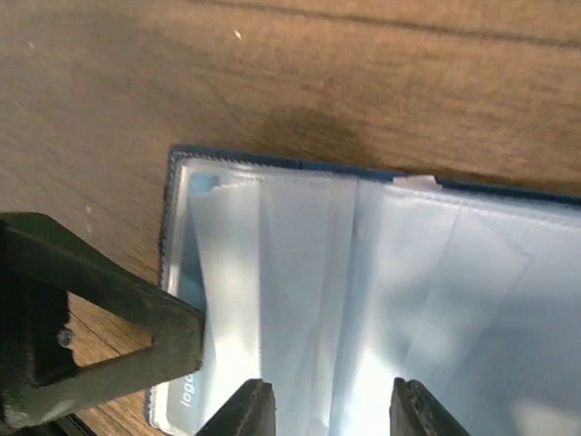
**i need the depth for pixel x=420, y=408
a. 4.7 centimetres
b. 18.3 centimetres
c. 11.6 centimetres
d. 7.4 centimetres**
d

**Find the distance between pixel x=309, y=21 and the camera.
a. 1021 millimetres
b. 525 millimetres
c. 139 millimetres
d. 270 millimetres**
c

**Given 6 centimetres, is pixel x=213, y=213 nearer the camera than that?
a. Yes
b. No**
b

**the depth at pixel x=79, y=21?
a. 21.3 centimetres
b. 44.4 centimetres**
a

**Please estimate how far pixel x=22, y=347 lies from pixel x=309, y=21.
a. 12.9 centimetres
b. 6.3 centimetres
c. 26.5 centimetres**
a

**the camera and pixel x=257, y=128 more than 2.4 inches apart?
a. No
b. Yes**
b

